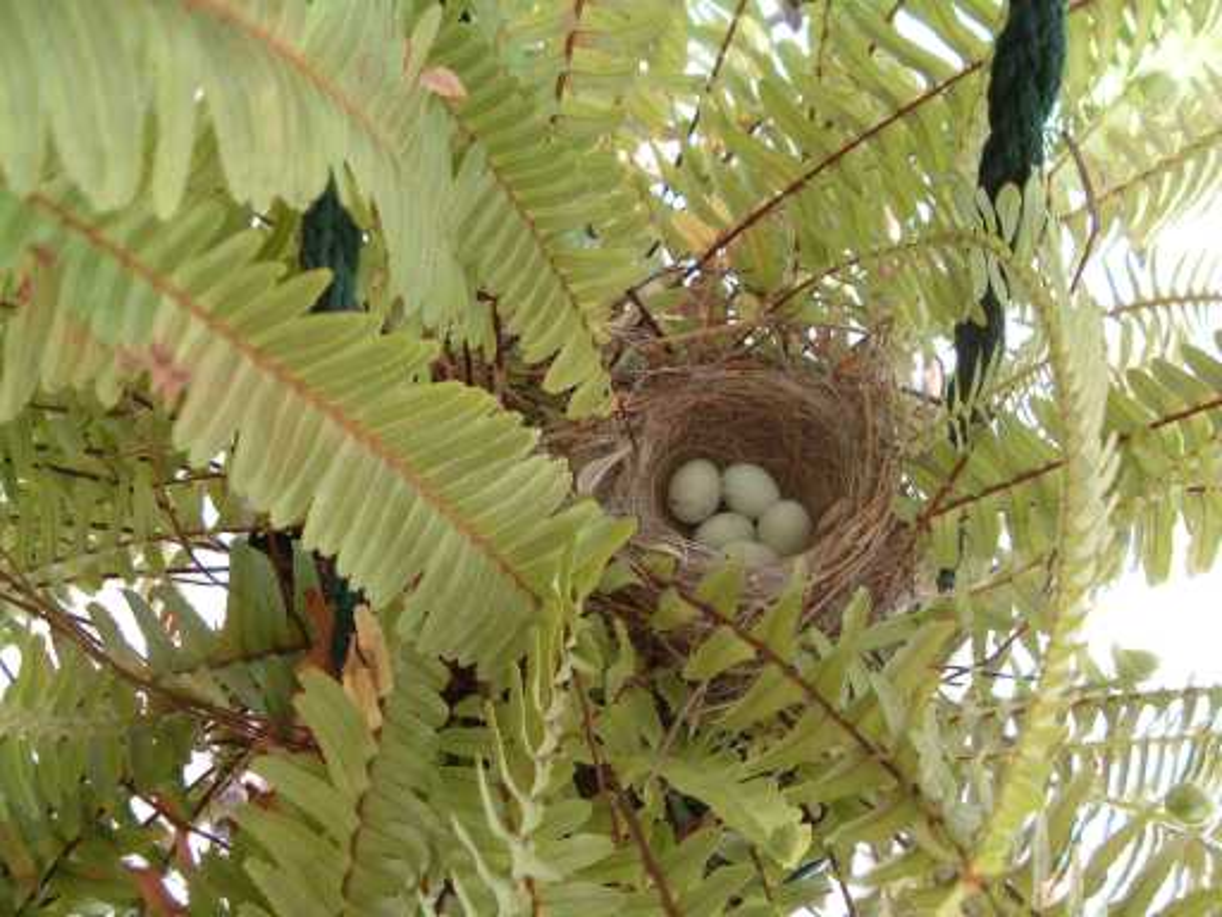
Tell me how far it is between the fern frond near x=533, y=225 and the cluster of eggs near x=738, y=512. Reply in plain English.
Just about 309 mm.
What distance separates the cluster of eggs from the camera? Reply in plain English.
The depth is 954 mm.
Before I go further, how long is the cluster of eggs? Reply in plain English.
51 mm end to end.
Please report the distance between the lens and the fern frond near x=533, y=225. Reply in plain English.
Looks like 660 mm.
